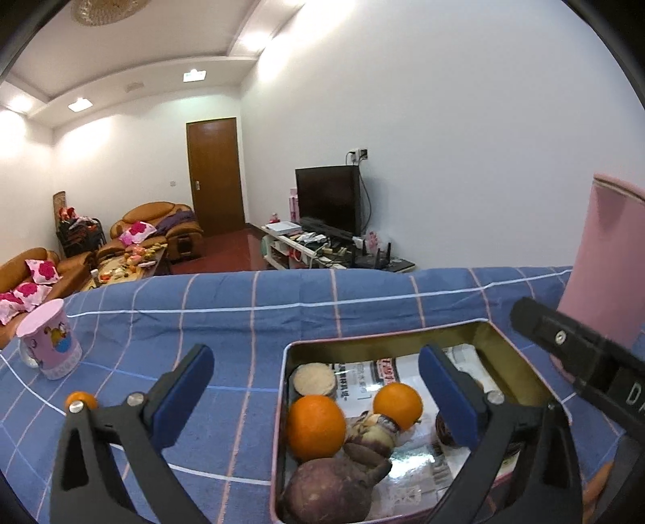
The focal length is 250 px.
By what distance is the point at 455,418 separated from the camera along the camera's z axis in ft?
0.224

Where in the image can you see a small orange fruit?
(82, 397)

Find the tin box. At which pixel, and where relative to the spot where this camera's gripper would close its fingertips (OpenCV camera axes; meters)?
(284, 403), offset (-0.021, 0.053, 0.022)

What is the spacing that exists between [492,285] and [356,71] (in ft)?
5.623

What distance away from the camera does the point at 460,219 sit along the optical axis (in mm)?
1009

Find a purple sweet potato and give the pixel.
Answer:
[327,490]

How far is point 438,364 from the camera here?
87 mm

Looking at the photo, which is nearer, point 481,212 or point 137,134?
point 481,212

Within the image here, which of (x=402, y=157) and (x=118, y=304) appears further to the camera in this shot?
(x=402, y=157)

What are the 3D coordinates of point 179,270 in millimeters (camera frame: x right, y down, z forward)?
(-1640, -66, 2675)

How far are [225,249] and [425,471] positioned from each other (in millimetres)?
3486

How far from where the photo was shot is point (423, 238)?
4.075 feet

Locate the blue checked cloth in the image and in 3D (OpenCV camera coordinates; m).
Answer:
(226, 323), at (-0.097, 0.051, 0.253)

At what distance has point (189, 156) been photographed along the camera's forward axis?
3368mm

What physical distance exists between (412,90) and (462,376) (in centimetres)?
143.7

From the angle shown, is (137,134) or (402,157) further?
(137,134)

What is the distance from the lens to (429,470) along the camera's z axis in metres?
0.118

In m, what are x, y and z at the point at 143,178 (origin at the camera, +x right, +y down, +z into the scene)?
(-2.775, -1.574, 3.053)

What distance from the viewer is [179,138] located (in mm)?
3174

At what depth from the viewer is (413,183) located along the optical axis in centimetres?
119.6

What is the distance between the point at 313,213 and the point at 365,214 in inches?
18.70

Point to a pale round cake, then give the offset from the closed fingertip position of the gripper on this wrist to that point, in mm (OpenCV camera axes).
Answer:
(315, 379), offset (0, 45, 47)
